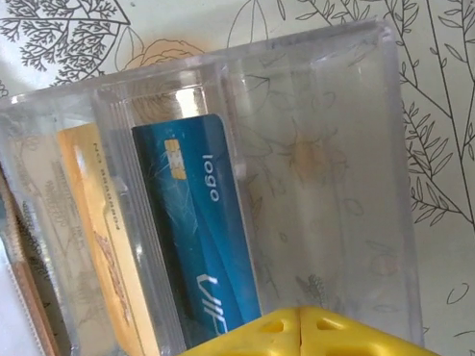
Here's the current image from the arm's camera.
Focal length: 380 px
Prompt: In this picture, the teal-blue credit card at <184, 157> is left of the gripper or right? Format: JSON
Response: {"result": "left"}

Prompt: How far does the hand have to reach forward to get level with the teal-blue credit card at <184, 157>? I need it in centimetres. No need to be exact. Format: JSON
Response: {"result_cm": 2}

